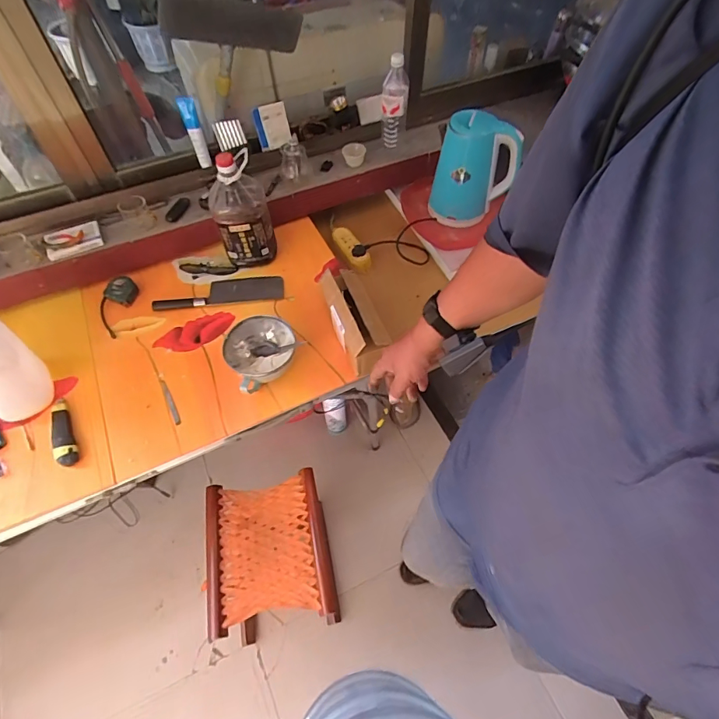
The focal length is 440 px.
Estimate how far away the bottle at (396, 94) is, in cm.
106.2
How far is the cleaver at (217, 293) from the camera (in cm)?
107.1
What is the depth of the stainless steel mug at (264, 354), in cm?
91.7
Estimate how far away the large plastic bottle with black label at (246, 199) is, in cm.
104.5
